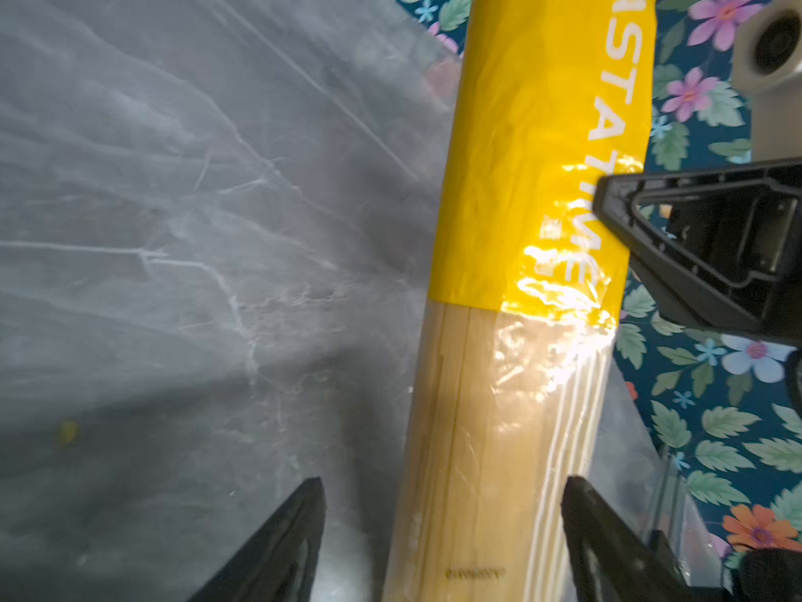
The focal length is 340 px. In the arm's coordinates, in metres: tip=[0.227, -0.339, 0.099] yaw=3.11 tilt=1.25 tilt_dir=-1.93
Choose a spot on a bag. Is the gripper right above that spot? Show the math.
Bag: pixel (506, 375)
Spot straight below the gripper: (297, 529)
Gap right in the picture: about 0.021 m
Gap up in the picture: about 0.039 m
Picture right, in the arm's axes = (cos(yaw), sin(yaw)) = (cos(3.11), sin(3.11)) = (-1.000, 0.032)
Picture up, in the arm's axes = (-sin(yaw), cos(yaw)) = (-0.032, -1.000)
Move = gap right * picture right + gap up * picture up = 0.021 * (-1.000, 0.032) + 0.039 * (-0.032, -1.000) = (-0.022, -0.038) m
Goal = tip + move = (0.227, -0.339) + (-0.022, -0.038) = (0.205, -0.377) m
Distance to move = sqrt((-0.022)^2 + (-0.038)^2) = 0.044 m
Lined up (within 0.02 m)? 0.044 >= 0.02, so no
